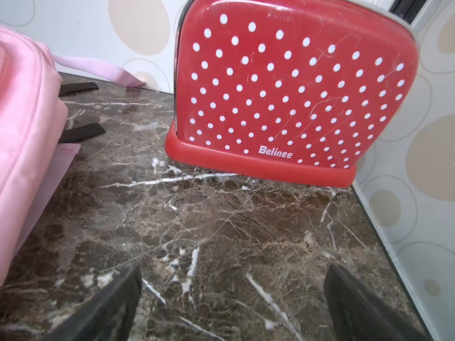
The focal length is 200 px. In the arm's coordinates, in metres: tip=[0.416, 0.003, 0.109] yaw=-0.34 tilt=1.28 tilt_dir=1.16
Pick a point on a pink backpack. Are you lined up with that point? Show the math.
Pink backpack: pixel (12, 111)
Where the gripper would land if it went straight down: (209, 322)
Gap right in the picture ≈ -0.189 m
Gap up in the picture ≈ 0.115 m
Picture right, in the arm's axes = (cos(yaw), sin(yaw)) = (cos(-0.34), sin(-0.34)) = (0.943, -0.333)
Picture up, in the arm's axes = (-sin(yaw), cos(yaw)) = (0.333, 0.943)
Move = gap right × picture right + gap up × picture up = -0.189 × (0.943, -0.333) + 0.115 × (0.333, 0.943) = (-0.140, 0.171) m
Goal = tip + move = (0.416, 0.003) + (-0.140, 0.171) = (0.276, 0.174) m
Length of the move = √((-0.140)² + 0.171²) = 0.221 m
Lined up (within 0.02 m)? 0.221 ≥ 0.02, so no
